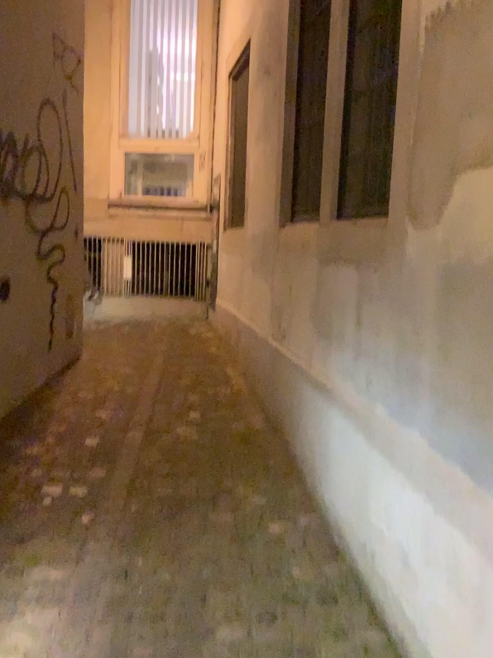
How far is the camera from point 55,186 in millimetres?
4265

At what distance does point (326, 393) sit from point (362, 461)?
17.6 inches

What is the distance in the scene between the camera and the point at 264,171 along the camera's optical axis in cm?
379

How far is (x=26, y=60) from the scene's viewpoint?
369 cm

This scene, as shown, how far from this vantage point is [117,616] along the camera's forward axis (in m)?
2.03

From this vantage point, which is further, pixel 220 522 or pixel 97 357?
pixel 97 357

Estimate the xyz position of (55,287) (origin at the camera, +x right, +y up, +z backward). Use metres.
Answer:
(-1.21, 0.27, -4.35)

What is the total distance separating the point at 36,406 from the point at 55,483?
1130 mm

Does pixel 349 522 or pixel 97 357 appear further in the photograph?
pixel 97 357

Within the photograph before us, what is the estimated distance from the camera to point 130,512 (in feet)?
8.67

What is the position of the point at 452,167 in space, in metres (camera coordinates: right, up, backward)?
(0.50, 0.39, -1.63)

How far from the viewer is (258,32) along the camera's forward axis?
3.99m

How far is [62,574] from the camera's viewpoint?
7.30ft

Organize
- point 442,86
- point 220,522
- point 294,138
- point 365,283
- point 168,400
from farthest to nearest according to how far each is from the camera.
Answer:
point 168,400
point 294,138
point 220,522
point 365,283
point 442,86

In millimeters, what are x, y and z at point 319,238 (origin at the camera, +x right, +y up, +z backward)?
(307, 377, -2832)

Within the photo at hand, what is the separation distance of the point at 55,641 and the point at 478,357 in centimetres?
137

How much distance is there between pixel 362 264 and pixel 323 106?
876 mm

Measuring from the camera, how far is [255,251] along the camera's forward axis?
13.3 feet

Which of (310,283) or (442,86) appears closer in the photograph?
(442,86)

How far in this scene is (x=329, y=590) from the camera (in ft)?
7.11

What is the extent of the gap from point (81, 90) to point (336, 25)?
9.18 ft

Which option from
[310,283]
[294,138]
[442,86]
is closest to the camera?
[442,86]

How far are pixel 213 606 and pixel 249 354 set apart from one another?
7.25ft
